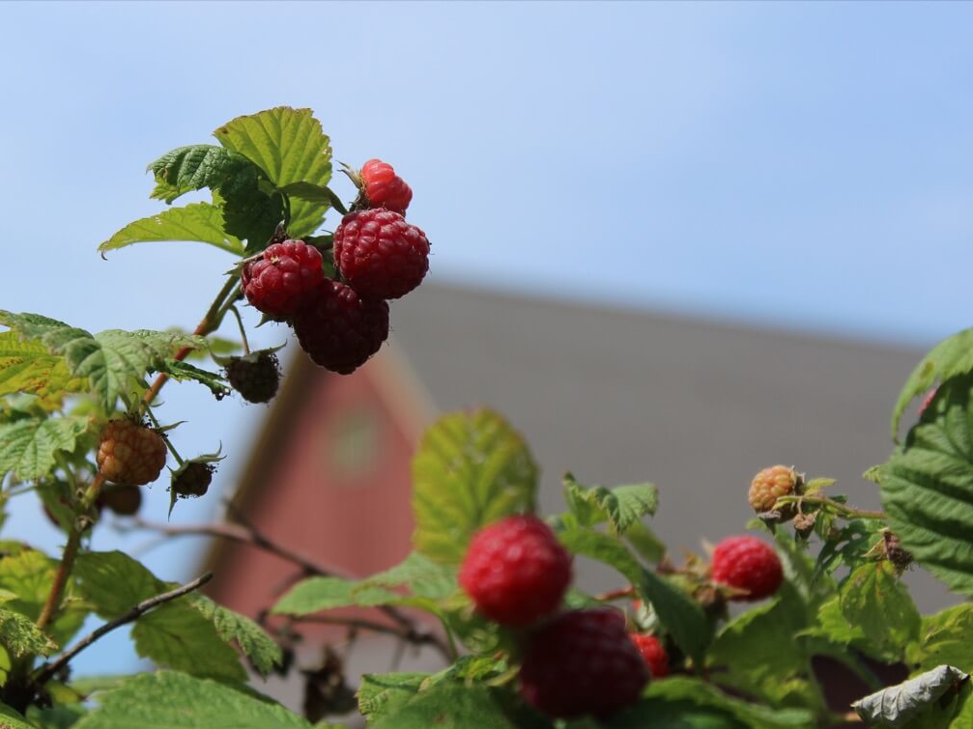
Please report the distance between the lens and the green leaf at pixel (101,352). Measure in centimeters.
35.2 cm
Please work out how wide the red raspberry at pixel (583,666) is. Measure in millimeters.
22 mm
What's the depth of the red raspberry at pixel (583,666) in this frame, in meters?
0.318 m
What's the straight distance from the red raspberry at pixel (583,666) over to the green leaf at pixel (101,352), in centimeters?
10.9 cm
